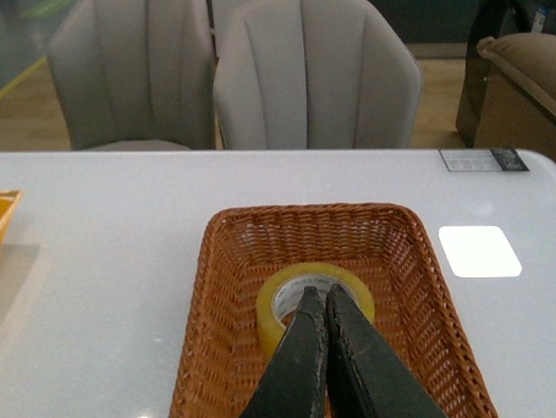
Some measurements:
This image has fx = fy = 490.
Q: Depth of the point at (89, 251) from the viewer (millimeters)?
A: About 632 mm.
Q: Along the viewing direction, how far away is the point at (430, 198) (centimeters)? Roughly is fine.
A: About 72 cm.
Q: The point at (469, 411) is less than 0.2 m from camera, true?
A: No.
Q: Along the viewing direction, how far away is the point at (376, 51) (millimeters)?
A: About 1033 mm.
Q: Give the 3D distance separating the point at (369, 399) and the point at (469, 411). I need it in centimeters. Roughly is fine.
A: About 36 cm.
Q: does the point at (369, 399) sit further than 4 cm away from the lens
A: Yes.
